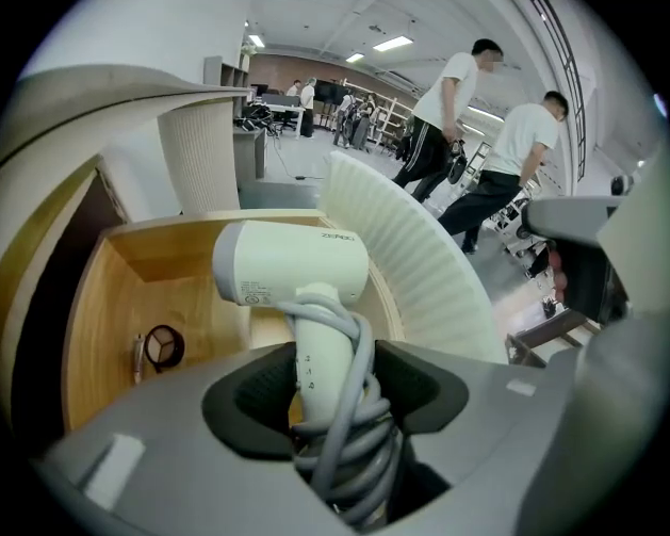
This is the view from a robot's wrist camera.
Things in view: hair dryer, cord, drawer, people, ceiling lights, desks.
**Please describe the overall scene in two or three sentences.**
A gripper holds a pale hair dryer, its grey cord wrapped around the handle, above an open wooden drawer with a white ribbed front. Behind it is a bright, spacious room with ceiling lights, desks and shelving. Two people in white tops and dark trousers are walking on the right, and several others are visible farther back.

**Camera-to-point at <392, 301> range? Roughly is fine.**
0.15 m

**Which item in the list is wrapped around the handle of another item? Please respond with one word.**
Cord

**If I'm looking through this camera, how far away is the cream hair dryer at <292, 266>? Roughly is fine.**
0.10 m

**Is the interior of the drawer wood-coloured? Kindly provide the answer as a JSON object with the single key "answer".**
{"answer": "yes"}

